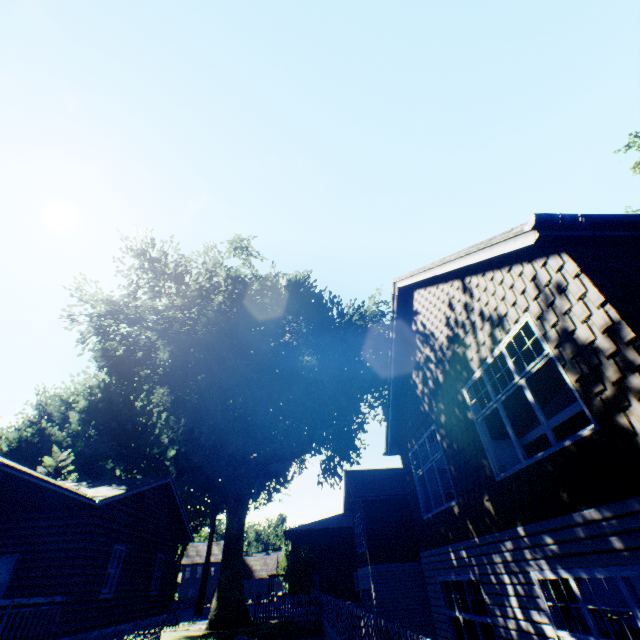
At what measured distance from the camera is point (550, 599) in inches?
211

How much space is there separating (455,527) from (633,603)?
481 centimetres

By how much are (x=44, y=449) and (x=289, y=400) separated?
41.9 m

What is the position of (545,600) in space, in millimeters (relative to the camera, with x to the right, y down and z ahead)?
(3730, 4640, 5293)

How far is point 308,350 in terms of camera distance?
94.9ft

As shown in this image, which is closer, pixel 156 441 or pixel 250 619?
pixel 156 441

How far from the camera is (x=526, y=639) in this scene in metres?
5.74

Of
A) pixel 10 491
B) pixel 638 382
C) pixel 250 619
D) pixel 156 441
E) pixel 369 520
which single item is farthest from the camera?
pixel 250 619

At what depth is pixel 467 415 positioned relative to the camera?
7621 mm

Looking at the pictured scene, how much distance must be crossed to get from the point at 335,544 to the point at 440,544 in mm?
35024

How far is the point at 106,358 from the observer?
2478 centimetres

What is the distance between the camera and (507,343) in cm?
616

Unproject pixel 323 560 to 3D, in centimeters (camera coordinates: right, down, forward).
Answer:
(40, 2764, 3678)

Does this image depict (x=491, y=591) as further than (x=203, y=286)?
No

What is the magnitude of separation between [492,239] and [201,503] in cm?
6518

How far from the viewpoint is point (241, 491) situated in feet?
86.3

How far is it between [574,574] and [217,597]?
2536 centimetres

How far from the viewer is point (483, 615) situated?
7.45 metres

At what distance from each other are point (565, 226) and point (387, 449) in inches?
419

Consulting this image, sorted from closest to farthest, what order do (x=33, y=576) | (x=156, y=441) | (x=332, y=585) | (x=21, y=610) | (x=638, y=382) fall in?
1. (x=638, y=382)
2. (x=21, y=610)
3. (x=33, y=576)
4. (x=156, y=441)
5. (x=332, y=585)

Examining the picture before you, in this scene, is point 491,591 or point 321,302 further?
point 321,302

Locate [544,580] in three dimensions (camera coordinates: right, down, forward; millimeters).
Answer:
(3870, 4490, 5516)

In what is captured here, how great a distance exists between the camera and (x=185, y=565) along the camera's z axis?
7188 cm
